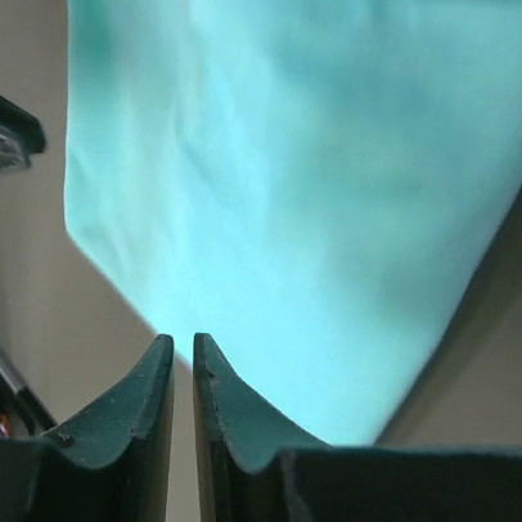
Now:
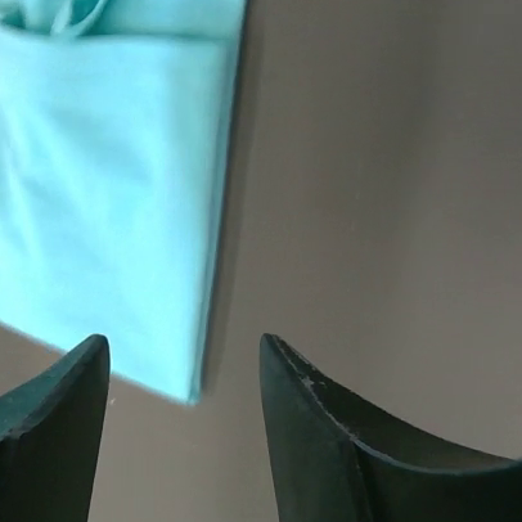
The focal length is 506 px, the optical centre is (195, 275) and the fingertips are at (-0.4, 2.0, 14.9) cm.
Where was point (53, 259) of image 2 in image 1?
[204, 262]
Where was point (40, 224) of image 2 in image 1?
[197, 213]
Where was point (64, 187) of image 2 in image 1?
[237, 174]
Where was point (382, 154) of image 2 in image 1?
out of view
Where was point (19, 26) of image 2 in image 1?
out of view
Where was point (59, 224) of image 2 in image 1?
[221, 222]
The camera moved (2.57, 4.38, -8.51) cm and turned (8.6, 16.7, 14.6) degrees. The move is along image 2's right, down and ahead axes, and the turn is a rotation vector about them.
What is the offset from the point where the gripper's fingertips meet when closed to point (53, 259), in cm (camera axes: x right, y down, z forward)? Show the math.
Same point in image 1: (204, 262)
Lens distortion: small
Without the rotation = (204, 262) rotated by (-8.6, -16.7, -14.6) degrees = (60, 356)
Disparity in y = 356 - 259 = 97 px
Pixels from centre = 356 - 275 = 81 px
Depth = (focal length * move down - pixels from centre * move ahead) / disparity = (506 * 4.38 - 81 * (-8.51)) / 97 = (2216.28 - (-689.31)) / 97 = 2905.59 / 97 = 30.0 cm
Right of the camera = (x - centre x) * depth / focal length = (53 - 195) * 30.0 / 506 = -8.4 cm
Down from the camera = (y - centre y) * depth / focal length = (259 - 275) * 30.0 / 506 = -0.9 cm
Offset = (right, down, depth) - fingertips = (-8.4, -0.9, 30.0) - (-0.4, 2.0, 14.9) = (-8.0, -2.9, 15.1) cm
Would closing now pinch that exact spot? no
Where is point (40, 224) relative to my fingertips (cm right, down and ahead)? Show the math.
Same point in image 1: (197, 213)
Lens distortion: small
Without the rotation = (197, 213) rotated by (-8.6, -16.7, -14.6) degrees = (40, 309)
Disparity in y = 309 - 224 = 85 px
Pixels from centre = 309 - 275 = 34 px
Depth = (focal length * move down - pixels from centre * move ahead) / disparity = (506 * 4.38 - 34 * (-8.51)) / 85 = (2216.28 - (-289.34)) / 85 = 2505.62 / 85 = 29.5 cm
Right of the camera = (x - centre x) * depth / focal length = (40 - 195) * 29.5 / 506 = -9.0 cm
Down from the camera = (y - centre y) * depth / focal length = (224 - 275) * 29.5 / 506 = -3.0 cm
Offset = (right, down, depth) - fingertips = (-9.0, -3.0, 29.5) - (-0.4, 2.0, 14.9) = (-8.6, -5.0, 14.6) cm
Would closing now pinch that exact spot? no
